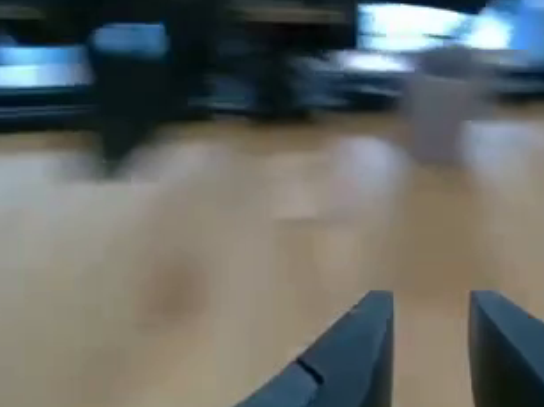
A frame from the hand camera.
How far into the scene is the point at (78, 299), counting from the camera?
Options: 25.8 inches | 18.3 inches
18.3 inches
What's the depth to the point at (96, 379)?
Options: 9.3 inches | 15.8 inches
15.8 inches
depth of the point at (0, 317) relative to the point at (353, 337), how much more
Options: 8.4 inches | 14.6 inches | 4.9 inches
14.6 inches
